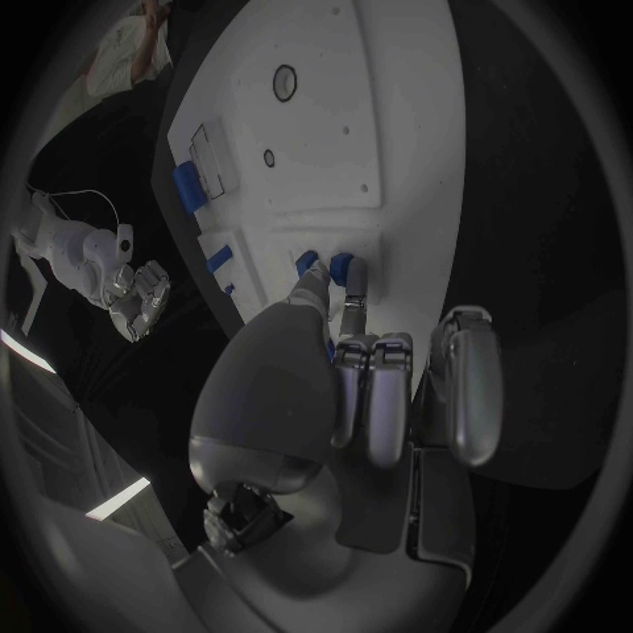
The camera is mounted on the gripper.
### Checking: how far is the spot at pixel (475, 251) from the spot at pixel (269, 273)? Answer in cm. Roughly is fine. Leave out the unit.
22

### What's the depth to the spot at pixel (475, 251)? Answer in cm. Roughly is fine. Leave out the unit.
9

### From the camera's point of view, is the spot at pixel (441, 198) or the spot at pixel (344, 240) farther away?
spot at pixel (344, 240)

